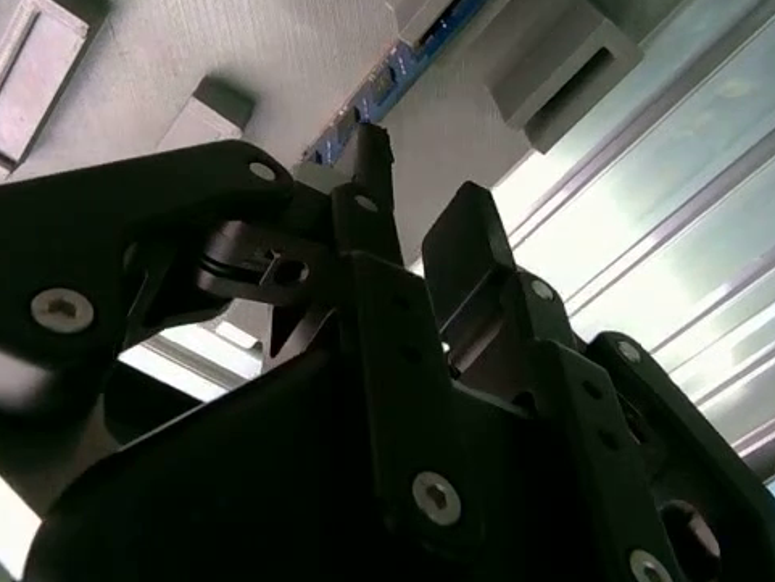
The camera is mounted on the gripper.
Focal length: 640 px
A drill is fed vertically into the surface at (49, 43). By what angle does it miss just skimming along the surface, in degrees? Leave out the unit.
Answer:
86
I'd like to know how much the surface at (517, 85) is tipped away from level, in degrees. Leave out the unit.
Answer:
90
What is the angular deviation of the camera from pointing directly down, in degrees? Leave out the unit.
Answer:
41
